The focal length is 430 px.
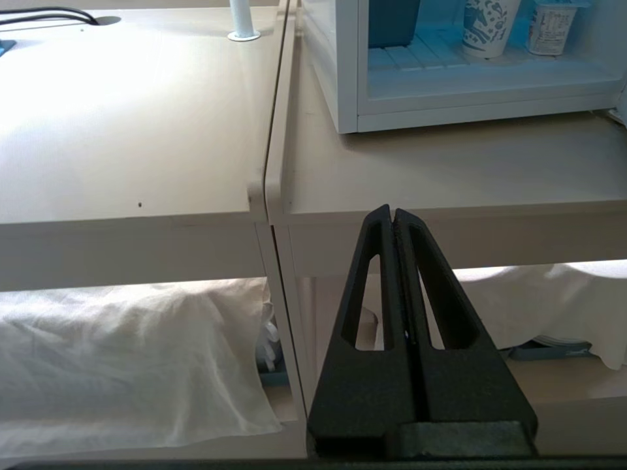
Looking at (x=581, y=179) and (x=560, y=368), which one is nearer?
(x=581, y=179)

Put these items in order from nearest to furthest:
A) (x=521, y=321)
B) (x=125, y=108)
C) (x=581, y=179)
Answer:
(x=581, y=179) → (x=125, y=108) → (x=521, y=321)

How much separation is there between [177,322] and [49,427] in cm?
31.0

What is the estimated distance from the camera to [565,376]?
29.97 inches

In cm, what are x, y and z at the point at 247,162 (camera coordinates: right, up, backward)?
(-6.9, 7.6, -46.2)

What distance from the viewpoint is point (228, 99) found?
1.886 ft

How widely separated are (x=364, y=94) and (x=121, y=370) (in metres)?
0.592

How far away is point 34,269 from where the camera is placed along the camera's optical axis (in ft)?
1.497

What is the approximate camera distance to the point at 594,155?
1.474 ft

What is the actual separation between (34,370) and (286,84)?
0.628 m

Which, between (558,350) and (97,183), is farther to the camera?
(558,350)

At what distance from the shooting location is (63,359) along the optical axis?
0.734 metres

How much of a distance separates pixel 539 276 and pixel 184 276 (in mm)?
536

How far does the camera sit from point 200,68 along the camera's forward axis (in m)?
0.658

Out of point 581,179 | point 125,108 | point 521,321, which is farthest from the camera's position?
point 521,321

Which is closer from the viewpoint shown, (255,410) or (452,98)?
(452,98)

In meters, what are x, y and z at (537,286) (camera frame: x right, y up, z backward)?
(0.364, -0.084, -0.665)

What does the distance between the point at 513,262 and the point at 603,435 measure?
2.275 ft

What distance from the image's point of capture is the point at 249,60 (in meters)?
0.671

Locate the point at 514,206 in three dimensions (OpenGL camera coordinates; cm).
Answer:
(19.4, 2.8, -40.0)

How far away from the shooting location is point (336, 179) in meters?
0.440

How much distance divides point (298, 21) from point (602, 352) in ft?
2.565

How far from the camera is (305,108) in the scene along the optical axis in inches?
21.67
